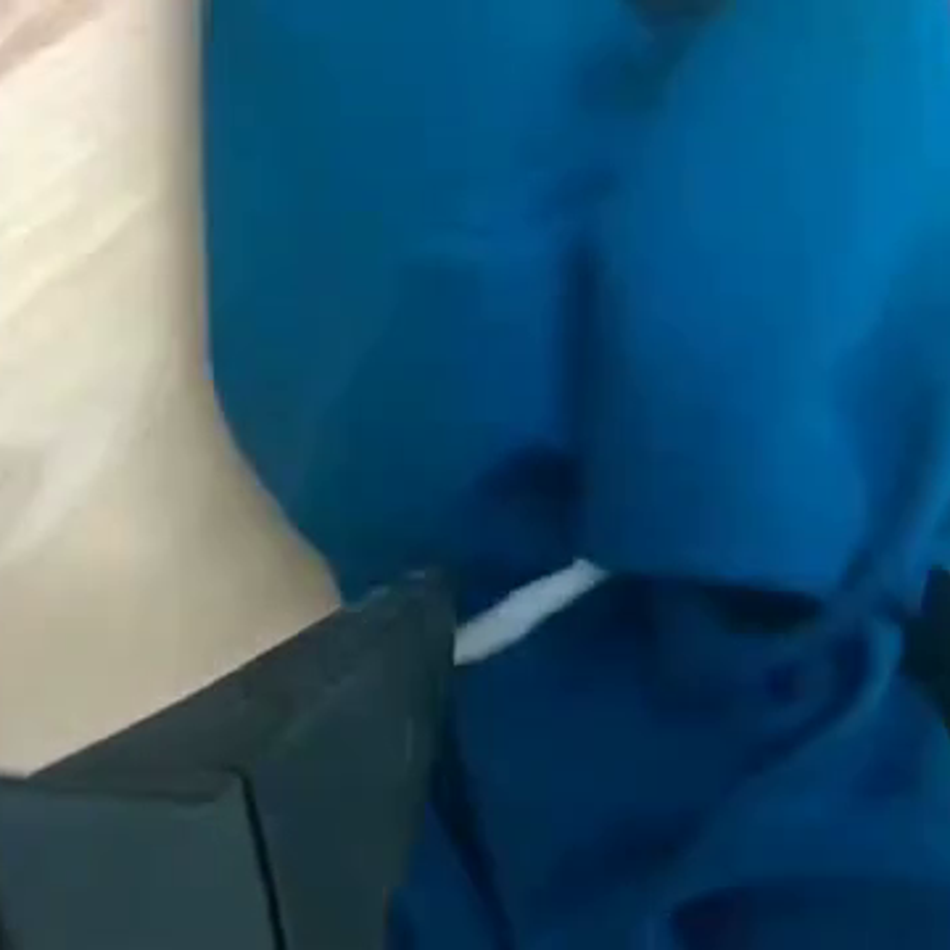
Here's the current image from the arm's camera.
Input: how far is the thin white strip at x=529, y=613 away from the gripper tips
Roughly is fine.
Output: 2 cm
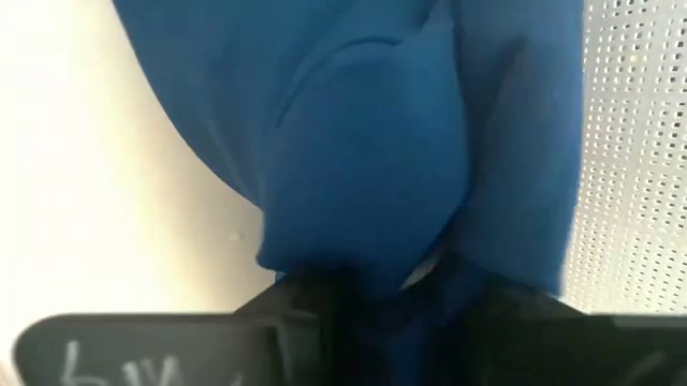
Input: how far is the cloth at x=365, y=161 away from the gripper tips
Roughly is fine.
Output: 3 cm
